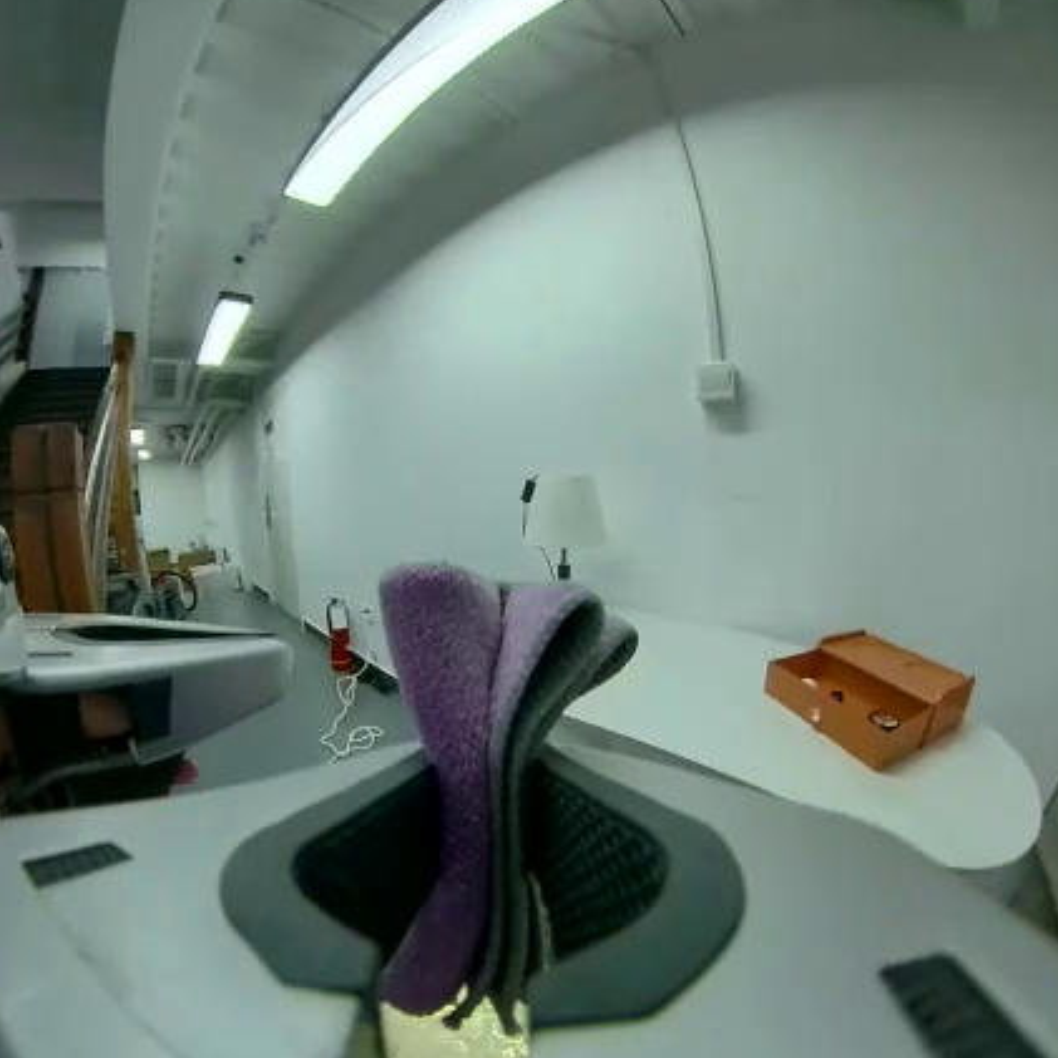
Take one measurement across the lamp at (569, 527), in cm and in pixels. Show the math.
Physical size ≈ 19.1 cm
Edges: (525, 531), (603, 524)
Size in pixels = √((603 - 525)² + (531 - 524)²) = 78 px
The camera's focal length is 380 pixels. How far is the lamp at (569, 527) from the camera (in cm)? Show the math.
Depth = focal length · physical size / size in pixels = 380 · 19.1 / 78 = 93.1 cm
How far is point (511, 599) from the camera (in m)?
0.104
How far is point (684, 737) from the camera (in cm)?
45.0
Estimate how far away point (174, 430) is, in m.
4.094
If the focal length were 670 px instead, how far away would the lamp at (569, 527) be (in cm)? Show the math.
Depth = focal length · physical size / size in pixels = 670 · 19.1 / 78 = 164.1 cm
